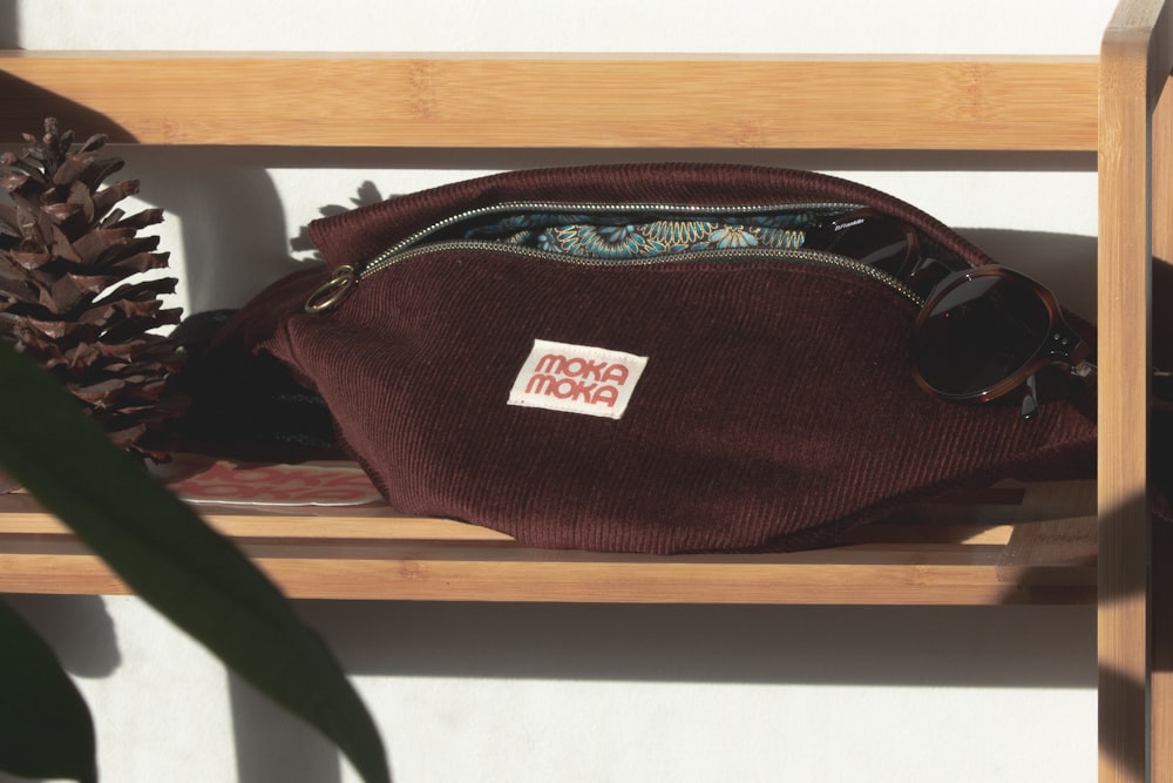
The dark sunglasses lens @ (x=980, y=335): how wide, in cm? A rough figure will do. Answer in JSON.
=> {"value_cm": 5}
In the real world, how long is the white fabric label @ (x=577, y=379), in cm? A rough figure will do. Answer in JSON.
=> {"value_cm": 5}
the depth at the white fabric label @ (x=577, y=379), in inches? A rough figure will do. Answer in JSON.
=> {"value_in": 30}
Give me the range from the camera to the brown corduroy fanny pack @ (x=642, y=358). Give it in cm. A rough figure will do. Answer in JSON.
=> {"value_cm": 76}
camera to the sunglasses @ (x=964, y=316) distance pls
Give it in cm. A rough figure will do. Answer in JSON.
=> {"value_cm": 73}
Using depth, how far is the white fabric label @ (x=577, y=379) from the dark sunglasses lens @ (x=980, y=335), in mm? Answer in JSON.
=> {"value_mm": 152}
